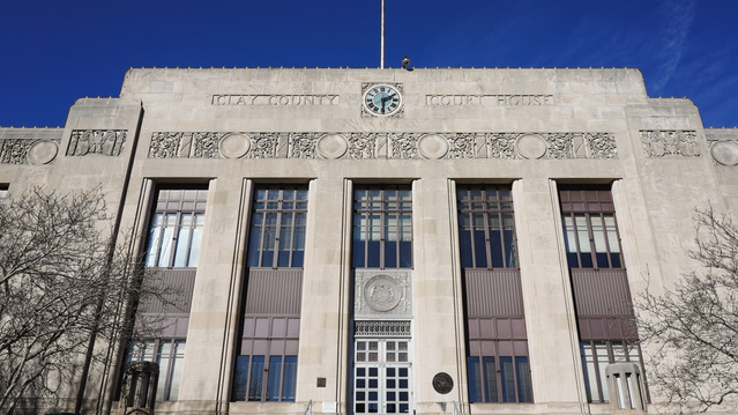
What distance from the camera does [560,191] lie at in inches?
925

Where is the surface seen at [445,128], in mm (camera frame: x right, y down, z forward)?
(3114, -3208, 24000)

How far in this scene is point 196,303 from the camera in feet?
69.6

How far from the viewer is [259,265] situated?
22.4 metres

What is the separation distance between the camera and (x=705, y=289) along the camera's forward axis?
17772mm

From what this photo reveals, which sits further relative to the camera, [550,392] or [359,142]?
[359,142]

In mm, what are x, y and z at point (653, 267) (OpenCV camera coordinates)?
(10374, 2192, 21374)

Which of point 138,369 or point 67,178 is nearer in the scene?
point 138,369

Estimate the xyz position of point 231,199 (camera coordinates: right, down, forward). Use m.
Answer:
(-5.30, -0.32, 22.95)

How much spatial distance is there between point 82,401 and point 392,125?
14890mm

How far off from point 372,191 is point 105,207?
10.1 meters

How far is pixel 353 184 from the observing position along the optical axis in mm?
23634

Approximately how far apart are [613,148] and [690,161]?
293 centimetres

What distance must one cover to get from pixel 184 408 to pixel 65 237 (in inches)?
273

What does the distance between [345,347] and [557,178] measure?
1050cm

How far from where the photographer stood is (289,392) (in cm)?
2037

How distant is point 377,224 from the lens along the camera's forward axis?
76.1 ft

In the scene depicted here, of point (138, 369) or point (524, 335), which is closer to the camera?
point (138, 369)

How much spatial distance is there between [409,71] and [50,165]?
49.8 feet

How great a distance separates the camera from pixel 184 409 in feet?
64.7

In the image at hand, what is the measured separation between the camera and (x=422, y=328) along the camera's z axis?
20778mm
